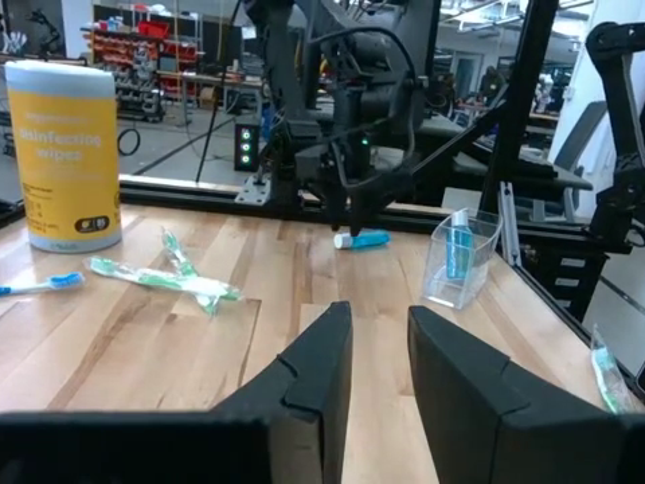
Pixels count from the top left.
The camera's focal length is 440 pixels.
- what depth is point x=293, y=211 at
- 0.671 meters or so.
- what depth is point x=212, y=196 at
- 0.666 meters or so.
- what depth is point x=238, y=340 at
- 0.353 meters or so.
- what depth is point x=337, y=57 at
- 0.550 meters or so.
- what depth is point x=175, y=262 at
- 0.479 meters or so.
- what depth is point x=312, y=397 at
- 0.063 meters or so.
